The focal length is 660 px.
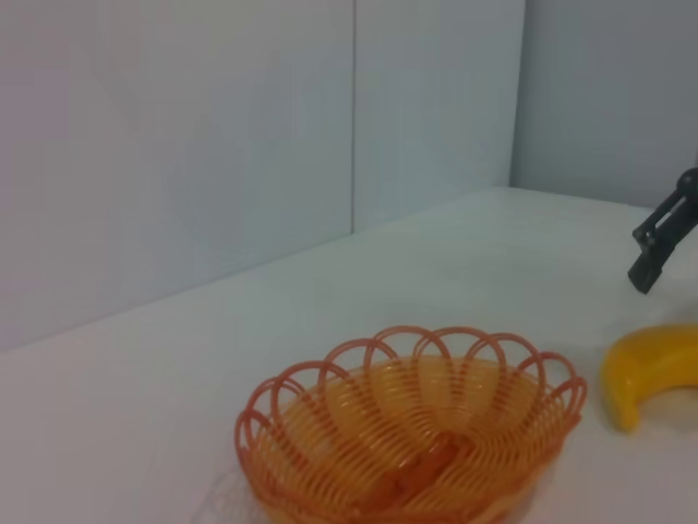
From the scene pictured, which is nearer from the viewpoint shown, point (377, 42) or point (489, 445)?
point (489, 445)

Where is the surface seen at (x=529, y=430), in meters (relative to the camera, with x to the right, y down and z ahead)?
(0.091, 0.081, 0.326)

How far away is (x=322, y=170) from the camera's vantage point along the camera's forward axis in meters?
0.656

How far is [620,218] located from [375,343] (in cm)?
51.6

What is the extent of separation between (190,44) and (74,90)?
100 millimetres

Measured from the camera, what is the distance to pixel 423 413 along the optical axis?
13.87 inches

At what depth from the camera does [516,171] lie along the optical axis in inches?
38.35

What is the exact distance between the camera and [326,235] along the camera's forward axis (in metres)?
0.687

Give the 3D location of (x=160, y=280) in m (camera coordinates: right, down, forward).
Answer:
(-0.146, 0.012, 0.541)

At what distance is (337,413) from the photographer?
331mm

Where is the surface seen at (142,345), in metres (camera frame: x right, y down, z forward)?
(-0.139, 0.056, 0.465)

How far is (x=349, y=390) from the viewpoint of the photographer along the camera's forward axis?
13.45 inches

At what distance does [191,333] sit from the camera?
482 mm

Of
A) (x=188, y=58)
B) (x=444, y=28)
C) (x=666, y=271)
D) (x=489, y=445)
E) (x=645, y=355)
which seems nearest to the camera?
(x=489, y=445)

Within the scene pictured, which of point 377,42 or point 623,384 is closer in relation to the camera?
point 623,384

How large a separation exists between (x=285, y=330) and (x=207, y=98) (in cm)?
19.7

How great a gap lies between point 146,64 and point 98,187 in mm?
95

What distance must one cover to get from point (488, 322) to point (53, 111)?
33.6cm

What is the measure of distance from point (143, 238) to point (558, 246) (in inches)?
15.95

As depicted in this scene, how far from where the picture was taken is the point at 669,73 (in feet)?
2.659

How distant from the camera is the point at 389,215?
2.504 feet

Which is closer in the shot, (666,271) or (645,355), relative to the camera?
(645,355)

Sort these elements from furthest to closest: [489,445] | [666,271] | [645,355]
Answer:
[666,271]
[645,355]
[489,445]
